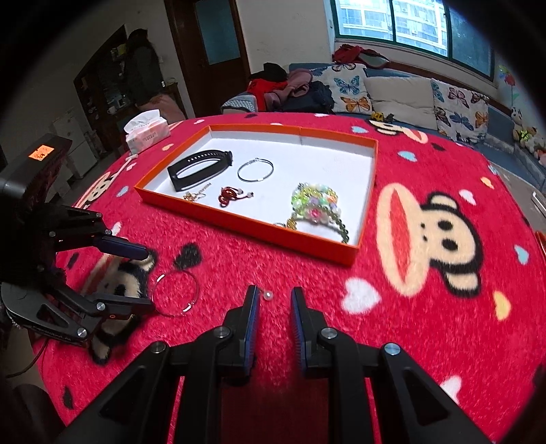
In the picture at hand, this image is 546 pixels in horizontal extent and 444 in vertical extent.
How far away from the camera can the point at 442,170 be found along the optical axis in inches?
9.12

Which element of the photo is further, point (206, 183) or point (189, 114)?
point (189, 114)

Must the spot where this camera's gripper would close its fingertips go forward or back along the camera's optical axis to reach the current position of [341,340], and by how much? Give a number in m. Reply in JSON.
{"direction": "back", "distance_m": 0.056}

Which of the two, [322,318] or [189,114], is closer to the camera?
[322,318]

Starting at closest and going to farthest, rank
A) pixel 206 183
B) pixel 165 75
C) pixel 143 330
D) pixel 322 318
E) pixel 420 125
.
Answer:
pixel 322 318 → pixel 143 330 → pixel 206 183 → pixel 420 125 → pixel 165 75

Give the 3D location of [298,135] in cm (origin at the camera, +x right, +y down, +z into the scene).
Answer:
(3.8, -15.5, 29.4)

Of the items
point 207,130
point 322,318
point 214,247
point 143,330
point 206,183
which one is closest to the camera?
point 322,318

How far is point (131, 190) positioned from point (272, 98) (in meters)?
1.260

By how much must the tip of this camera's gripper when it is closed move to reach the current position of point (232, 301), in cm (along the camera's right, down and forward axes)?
(-3.5, 1.7, 3.5)

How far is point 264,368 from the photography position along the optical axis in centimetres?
12.6

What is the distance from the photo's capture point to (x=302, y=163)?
0.885 ft

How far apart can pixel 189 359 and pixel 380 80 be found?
1817mm

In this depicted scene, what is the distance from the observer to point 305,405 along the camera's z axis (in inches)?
4.09

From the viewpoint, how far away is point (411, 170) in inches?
9.40

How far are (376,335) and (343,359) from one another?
87mm

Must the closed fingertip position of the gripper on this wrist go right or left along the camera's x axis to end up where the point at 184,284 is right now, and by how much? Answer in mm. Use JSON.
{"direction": "left", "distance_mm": 83}

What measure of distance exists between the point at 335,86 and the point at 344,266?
5.414 ft

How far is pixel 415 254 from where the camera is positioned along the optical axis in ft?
0.539

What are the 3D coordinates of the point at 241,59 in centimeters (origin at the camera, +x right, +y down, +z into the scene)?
(-35.6, -192.9, 166.7)

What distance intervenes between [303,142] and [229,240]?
19.6 centimetres

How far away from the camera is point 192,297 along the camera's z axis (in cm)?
16.8

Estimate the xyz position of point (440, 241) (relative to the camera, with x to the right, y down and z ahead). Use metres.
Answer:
(0.170, 0.005, 0.164)

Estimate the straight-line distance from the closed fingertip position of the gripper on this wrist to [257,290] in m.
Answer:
0.015

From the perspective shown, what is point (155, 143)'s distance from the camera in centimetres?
45.2

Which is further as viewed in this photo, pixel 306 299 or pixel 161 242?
pixel 161 242

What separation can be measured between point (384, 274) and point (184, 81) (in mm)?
2766

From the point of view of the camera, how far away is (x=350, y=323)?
139 millimetres
